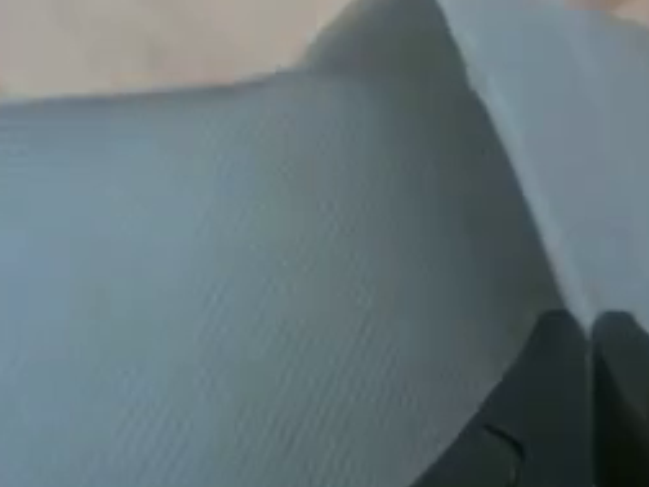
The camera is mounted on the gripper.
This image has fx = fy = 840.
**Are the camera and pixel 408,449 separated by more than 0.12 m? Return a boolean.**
true

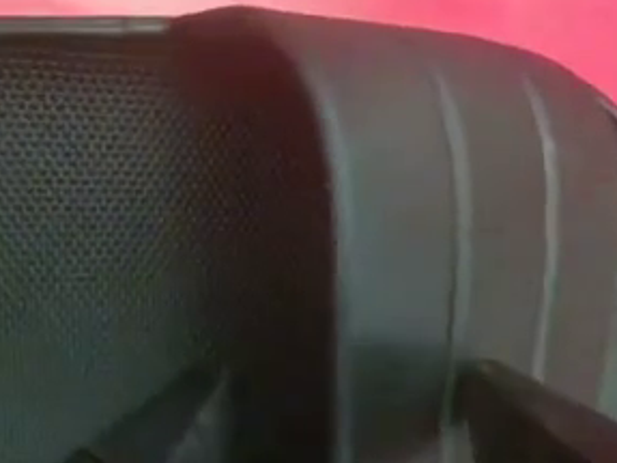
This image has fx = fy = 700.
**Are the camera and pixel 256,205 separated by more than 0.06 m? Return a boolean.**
true

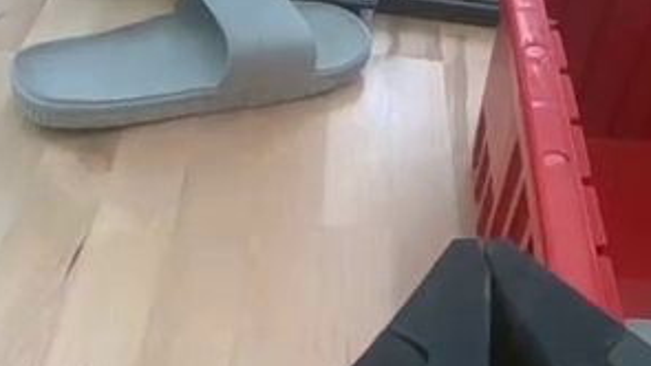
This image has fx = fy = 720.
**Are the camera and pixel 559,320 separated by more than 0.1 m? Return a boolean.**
false

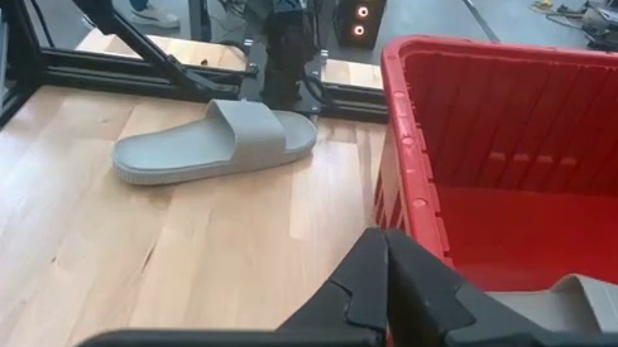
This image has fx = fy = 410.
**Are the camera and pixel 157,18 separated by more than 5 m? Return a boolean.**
false

